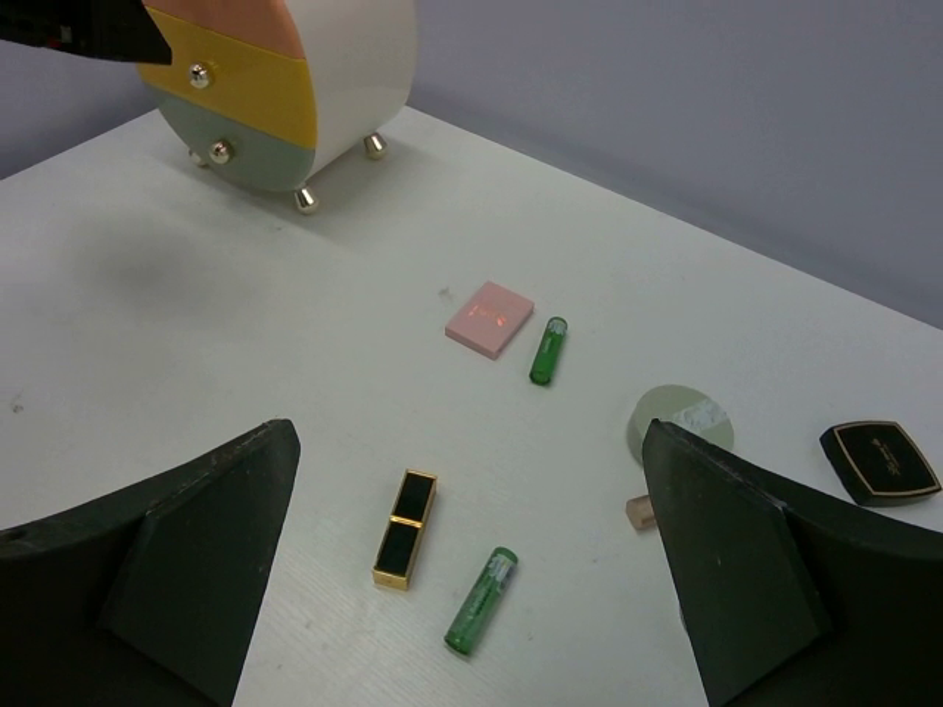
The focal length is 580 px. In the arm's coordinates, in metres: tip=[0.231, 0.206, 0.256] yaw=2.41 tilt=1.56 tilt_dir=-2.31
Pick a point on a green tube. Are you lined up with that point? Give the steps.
Green tube: at (466, 629)
Spot straight below the gripper: (441, 663)
Gap right in the image ≈ 0.014 m
Gap up in the image ≈ 0.016 m
Image right, in the arm's axes = (cos(yaw), sin(yaw)) = (cos(2.41), sin(2.41)) = (-0.744, 0.668)
Image up, in the arm's axes = (-sin(yaw), cos(yaw)) = (-0.668, -0.744)
Move = gap right × image right + gap up × image up = 0.014 × (-0.744, 0.668) + 0.016 × (-0.668, -0.744) = (-0.021, -0.003) m
Target = tip + move = (0.231, 0.206) + (-0.021, -0.003) = (0.210, 0.203) m
Distance to move = √((-0.021)² + (-0.003)²) = 0.021 m
Lined up (within 0.02 m)? 0.021 ≥ 0.02, so no
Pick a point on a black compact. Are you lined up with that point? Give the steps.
Black compact: at (878, 464)
Spot straight below the gripper: (441, 663)
Gap right in the image ≈ 0.329 m
Gap up in the image ≈ 0.137 m
Image right, in the arm's axes = (cos(yaw), sin(yaw)) = (cos(2.41), sin(2.41)) = (-0.744, 0.668)
Image up, in the arm's axes = (-sin(yaw), cos(yaw)) = (-0.668, -0.744)
Move = gap right × image right + gap up × image up = 0.329 × (-0.744, 0.668) + 0.137 × (-0.668, -0.744) = (-0.336, 0.118) m
Target = tip + move = (0.231, 0.206) + (-0.336, 0.118) = (-0.105, 0.324) m
Distance to move = √((-0.336)² + 0.118²) = 0.356 m
Lined up (within 0.02 m)? 0.356 ≥ 0.02, so no
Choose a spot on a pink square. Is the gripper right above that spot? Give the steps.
Pink square: at (486, 324)
Spot straight below the gripper: (441, 663)
Gap right in the image ≈ 0.032 m
Gap up in the image ≈ 0.270 m
Image right, in the arm's axes = (cos(yaw), sin(yaw)) = (cos(2.41), sin(2.41)) = (-0.744, 0.668)
Image up, in the arm's axes = (-sin(yaw), cos(yaw)) = (-0.668, -0.744)
Move = gap right × image right + gap up × image up = 0.032 × (-0.744, 0.668) + 0.270 × (-0.668, -0.744) = (-0.204, -0.180) m
Target = tip + move = (0.231, 0.206) + (-0.204, -0.180) = (0.027, 0.026) m
Distance to move = √((-0.204)² + (-0.180)²) = 0.272 m
Lined up (within 0.02 m)? 0.272 ≥ 0.02, so no
